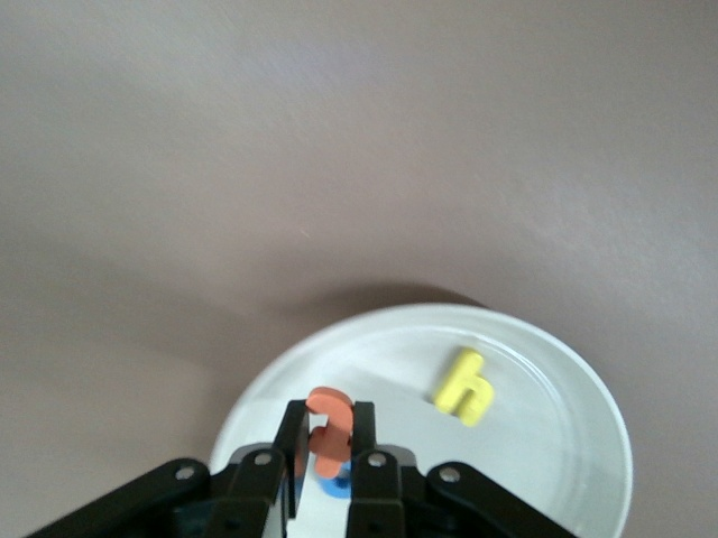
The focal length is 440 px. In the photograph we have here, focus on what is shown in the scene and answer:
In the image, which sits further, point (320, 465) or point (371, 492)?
point (320, 465)

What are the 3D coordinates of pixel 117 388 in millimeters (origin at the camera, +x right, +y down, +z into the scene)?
(-120, 58, 210)

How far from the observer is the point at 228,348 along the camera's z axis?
208 mm

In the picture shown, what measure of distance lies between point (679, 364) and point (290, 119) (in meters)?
0.228

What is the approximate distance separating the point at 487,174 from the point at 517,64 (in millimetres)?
48

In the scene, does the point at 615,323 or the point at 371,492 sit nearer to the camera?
the point at 371,492

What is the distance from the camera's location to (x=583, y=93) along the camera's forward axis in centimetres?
19.0

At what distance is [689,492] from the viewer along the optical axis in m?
0.239

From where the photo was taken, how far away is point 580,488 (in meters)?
0.218

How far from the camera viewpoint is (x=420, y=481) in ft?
0.380

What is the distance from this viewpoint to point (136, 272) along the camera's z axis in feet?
0.651

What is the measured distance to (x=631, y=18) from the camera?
0.184 metres

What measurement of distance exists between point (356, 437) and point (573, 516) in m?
0.161

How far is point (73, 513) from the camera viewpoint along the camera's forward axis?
3.87 inches

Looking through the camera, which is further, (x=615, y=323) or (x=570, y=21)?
(x=615, y=323)

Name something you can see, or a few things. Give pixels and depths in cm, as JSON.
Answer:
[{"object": "beige plate", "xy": [561, 448], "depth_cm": 21.8}]

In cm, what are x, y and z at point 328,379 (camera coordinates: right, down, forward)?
(-1.6, 5.1, 20.5)
